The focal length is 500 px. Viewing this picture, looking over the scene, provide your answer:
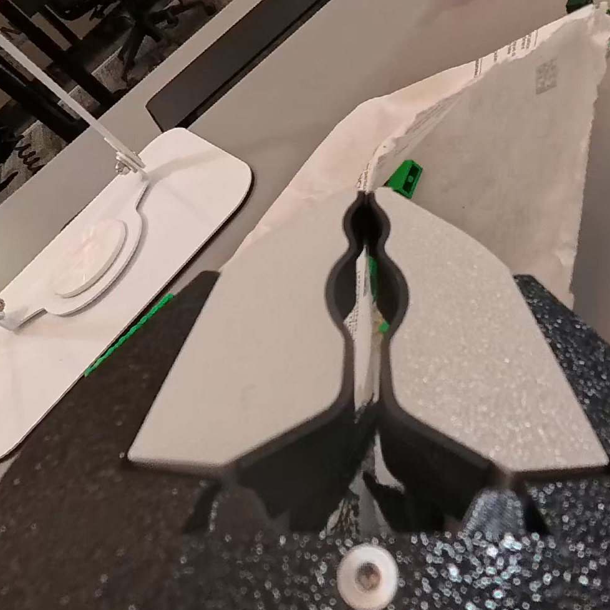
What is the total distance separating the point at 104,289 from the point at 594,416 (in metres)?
0.312

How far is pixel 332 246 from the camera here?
0.336 feet

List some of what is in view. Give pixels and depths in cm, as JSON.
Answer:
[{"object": "white paper bag", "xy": [509, 148], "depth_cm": 13.2}, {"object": "white stand", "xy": [100, 278], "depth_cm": 34.0}]

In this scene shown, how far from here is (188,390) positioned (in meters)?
0.078

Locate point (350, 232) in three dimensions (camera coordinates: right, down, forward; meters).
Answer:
(0.011, -0.017, 0.110)

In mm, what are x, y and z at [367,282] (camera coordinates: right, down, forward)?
(18, -8, 135)

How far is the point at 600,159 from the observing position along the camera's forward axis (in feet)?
0.598

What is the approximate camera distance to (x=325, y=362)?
80mm

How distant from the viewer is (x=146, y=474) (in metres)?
0.070

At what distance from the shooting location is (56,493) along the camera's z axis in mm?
68

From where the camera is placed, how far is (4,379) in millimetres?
351

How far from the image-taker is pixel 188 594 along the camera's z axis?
0.055 meters
